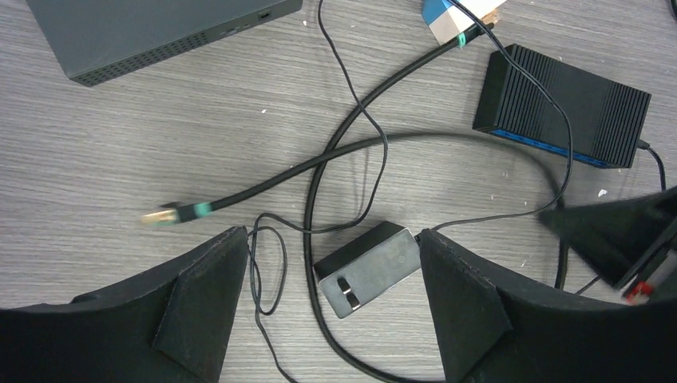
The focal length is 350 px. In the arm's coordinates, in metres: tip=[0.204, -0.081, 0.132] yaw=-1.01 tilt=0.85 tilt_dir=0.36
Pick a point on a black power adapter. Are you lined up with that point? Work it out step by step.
Black power adapter: at (605, 107)
Where the gripper would land if lowered straight down: (300, 210)
Gap right in the picture ≈ 0.249 m
Gap up in the picture ≈ 0.084 m
Picture right, in the arm's axes = (cos(yaw), sin(yaw)) = (cos(-1.01), sin(-1.01)) = (0.532, -0.847)
Picture up, in the arm's axes = (-sin(yaw), cos(yaw)) = (0.847, 0.532)
Move = gap right × picture right + gap up × picture up = 0.249 × (0.532, -0.847) + 0.084 × (0.847, 0.532) = (0.204, -0.166) m
New position = tip + move = (0.204, -0.081) + (0.204, -0.166) = (0.408, -0.247) m
Distance to move = √(0.204² + (-0.166)²) = 0.263 m
Lined up (within 0.02 m)? 0.263 ≥ 0.02, so no
